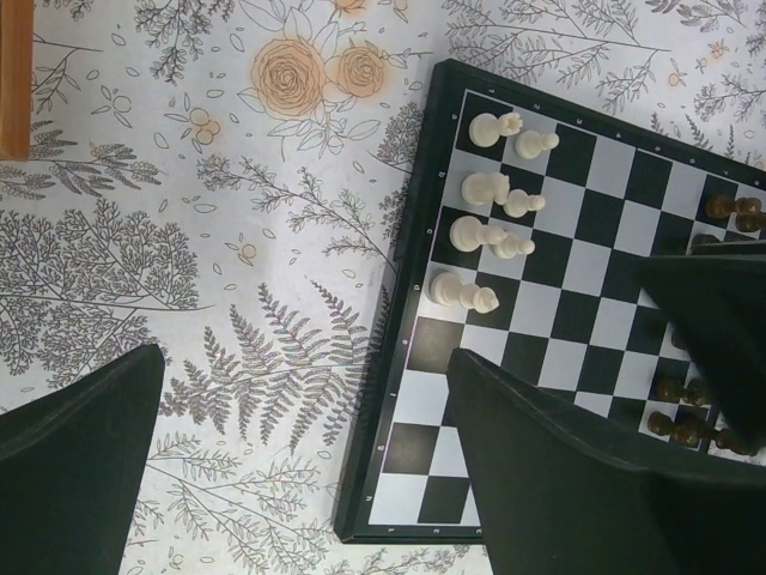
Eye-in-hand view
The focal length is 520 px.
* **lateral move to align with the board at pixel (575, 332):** right: 17 cm
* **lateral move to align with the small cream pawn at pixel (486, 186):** right: 9 cm
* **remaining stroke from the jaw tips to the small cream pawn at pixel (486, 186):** 13 cm
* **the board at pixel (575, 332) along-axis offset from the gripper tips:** 11 cm
